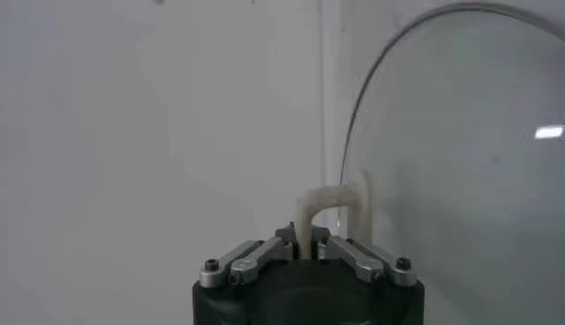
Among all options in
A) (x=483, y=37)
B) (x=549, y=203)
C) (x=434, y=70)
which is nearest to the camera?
(x=549, y=203)

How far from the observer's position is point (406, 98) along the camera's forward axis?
21.6 centimetres

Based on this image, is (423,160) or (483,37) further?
(423,160)

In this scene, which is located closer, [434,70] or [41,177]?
[434,70]

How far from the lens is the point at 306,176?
0.529 meters

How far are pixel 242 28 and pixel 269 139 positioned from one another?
21.0cm

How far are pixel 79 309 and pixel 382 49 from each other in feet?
1.969

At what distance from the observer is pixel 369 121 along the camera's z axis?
0.967 ft

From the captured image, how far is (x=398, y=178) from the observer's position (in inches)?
9.14

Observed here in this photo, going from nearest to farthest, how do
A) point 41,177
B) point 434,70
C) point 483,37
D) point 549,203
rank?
point 549,203 → point 483,37 → point 434,70 → point 41,177

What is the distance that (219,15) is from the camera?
1.725 feet

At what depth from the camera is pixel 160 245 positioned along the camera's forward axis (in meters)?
0.502

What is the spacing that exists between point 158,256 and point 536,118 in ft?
1.746

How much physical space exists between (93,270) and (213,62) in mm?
416

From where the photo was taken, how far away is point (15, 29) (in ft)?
1.607

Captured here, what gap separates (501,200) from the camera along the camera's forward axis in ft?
0.426

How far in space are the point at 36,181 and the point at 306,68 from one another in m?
0.506

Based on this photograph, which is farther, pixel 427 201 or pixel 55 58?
pixel 55 58

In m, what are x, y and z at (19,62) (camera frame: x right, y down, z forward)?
(-0.449, -0.172, 0.489)

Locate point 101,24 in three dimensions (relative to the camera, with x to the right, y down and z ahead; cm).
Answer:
(-32.0, -24.4, 50.5)

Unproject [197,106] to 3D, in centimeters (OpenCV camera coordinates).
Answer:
(-15.4, -10.2, 51.6)

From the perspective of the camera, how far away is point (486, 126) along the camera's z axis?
0.138 m

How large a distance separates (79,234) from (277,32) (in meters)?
0.497
